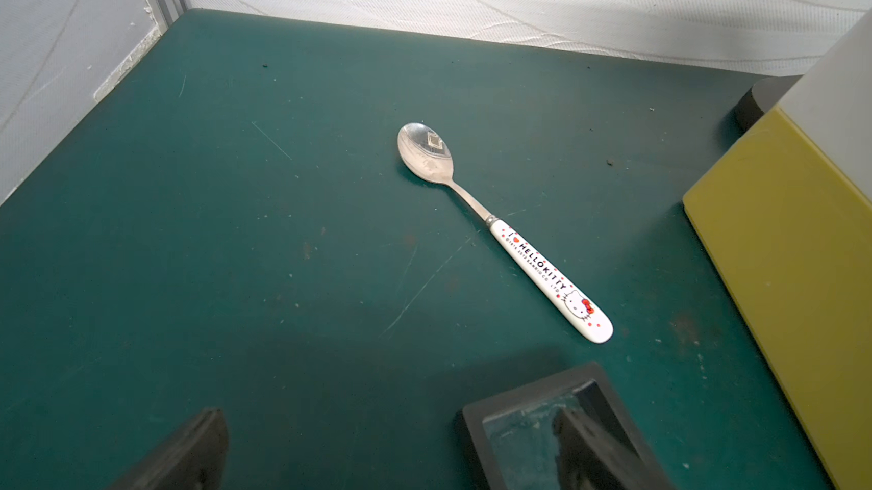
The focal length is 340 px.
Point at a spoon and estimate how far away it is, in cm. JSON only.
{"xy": [424, 152], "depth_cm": 23.2}
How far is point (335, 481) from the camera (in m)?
0.14
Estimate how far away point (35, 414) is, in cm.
14.4
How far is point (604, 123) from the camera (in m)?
0.29
